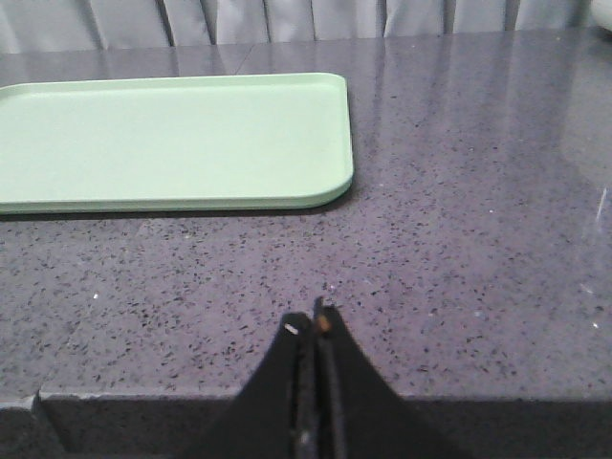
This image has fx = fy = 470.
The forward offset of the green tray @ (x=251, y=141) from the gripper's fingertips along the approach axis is 278 mm.
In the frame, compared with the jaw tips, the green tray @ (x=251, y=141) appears higher.
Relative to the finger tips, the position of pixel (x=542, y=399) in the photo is lower.
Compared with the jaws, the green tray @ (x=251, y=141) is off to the left.
